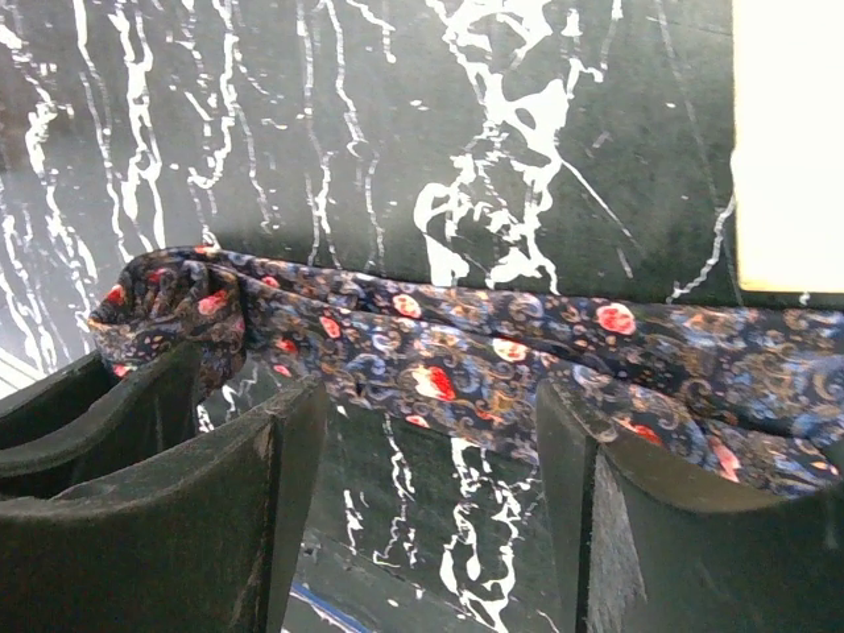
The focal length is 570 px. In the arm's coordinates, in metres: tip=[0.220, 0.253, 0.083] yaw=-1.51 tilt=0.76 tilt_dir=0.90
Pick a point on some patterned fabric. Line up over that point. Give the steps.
Patterned fabric: at (741, 385)
Going straight down, the gripper lands at: (542, 313)
Gap right in the picture ≈ 0.066 m
Gap up in the picture ≈ -0.010 m
Picture right, in the arm's axes = (cos(yaw), sin(yaw)) = (cos(-1.51), sin(-1.51)) = (0.061, -0.998)
Picture up, in the arm's axes = (-sin(yaw), cos(yaw)) = (0.998, 0.061)
Move = gap right × picture right + gap up × picture up = 0.066 × (0.061, -0.998) + (-0.010) × (0.998, 0.061) = (-0.006, -0.066) m
Goal = tip + move = (0.220, 0.253) + (-0.006, -0.066) = (0.214, 0.187) m
Length of the move = √((-0.006)² + (-0.066)²) = 0.066 m
Lined up already (within 0.02 m)? 0.066 ≥ 0.02, so no
